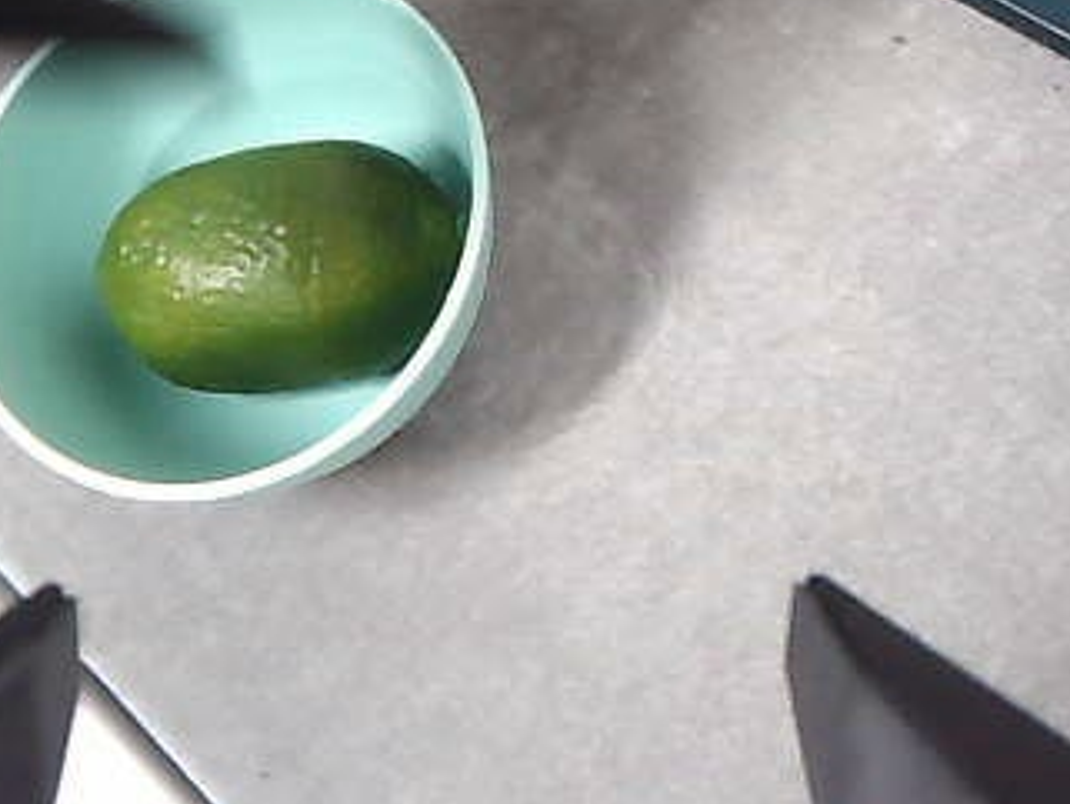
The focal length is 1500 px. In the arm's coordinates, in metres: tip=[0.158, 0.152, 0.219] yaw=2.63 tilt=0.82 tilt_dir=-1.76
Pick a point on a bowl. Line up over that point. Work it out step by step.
Bowl: at (21, 311)
Spot straight below the gripper: (742, 789)
Error right in the picture ~ -0.143 m
Error up in the picture ~ 0.096 m
Picture right, in the arm's axes = (cos(yaw), sin(yaw)) = (cos(2.63), sin(2.63)) = (-0.872, 0.490)
Picture up, in the arm's axes = (-sin(yaw), cos(yaw)) = (-0.490, -0.872)
Move = error right * picture right + error up * picture up = -0.143 * (-0.872, 0.490) + 0.096 * (-0.490, -0.872) = (0.078, -0.154) m
New position = tip + move = (0.158, 0.152) + (0.078, -0.154) = (0.236, -0.002) m
Distance to move = sqrt(0.078**2 + (-0.154)**2) = 0.173 m
Already lined up (within 0.02 m)? 0.173 >= 0.02, so no
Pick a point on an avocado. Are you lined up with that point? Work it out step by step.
Avocado: at (278, 265)
Spot straight below the gripper: (742, 789)
Error right in the picture ~ -0.080 m
Error up in the picture ~ 0.097 m
Picture right, in the arm's axes = (cos(yaw), sin(yaw)) = (cos(2.63), sin(2.63)) = (-0.872, 0.490)
Picture up, in the arm's axes = (-sin(yaw), cos(yaw)) = (-0.490, -0.872)
Move = error right * picture right + error up * picture up = -0.080 * (-0.872, 0.490) + 0.097 * (-0.490, -0.872) = (0.022, -0.124) m
New position = tip + move = (0.158, 0.152) + (0.022, -0.124) = (0.180, 0.028) m
Distance to move = sqrt(0.022**2 + (-0.124)**2) = 0.126 m
Lined up (within 0.02 m)? 0.126 >= 0.02, so no
